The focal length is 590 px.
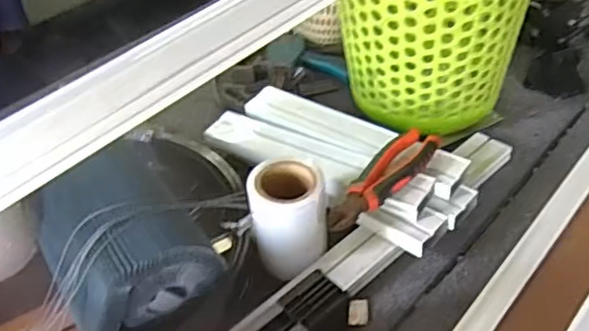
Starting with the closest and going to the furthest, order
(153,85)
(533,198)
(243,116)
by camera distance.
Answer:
(153,85)
(533,198)
(243,116)

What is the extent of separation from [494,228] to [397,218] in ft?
0.40

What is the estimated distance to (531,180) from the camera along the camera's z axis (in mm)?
671

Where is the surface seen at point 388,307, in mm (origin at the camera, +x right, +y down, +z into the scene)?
(88, 132, 554)

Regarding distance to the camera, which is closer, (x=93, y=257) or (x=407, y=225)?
(x=93, y=257)

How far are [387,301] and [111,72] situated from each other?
328 mm

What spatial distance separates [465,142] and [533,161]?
80mm

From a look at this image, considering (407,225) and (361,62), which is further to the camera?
(361,62)

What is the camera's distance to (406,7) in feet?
1.91

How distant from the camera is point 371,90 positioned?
27.44 inches

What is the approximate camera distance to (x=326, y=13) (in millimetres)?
804

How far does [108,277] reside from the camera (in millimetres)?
456

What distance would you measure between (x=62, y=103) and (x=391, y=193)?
32.6 cm

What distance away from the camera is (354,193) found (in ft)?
1.87

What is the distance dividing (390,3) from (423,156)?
15.6 cm

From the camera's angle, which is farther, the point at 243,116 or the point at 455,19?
the point at 243,116

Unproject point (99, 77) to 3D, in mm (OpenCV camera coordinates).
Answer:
(-125, -56, 381)

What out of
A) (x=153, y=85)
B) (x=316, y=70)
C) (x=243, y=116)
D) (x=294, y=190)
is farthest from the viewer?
(x=316, y=70)

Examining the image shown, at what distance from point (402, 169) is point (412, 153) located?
0.081 feet

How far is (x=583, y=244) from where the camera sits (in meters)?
0.56

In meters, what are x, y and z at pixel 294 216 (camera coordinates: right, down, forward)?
(0.000, 0.045, 0.530)

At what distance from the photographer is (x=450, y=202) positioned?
58.9cm

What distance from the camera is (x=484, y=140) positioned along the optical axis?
2.256 feet
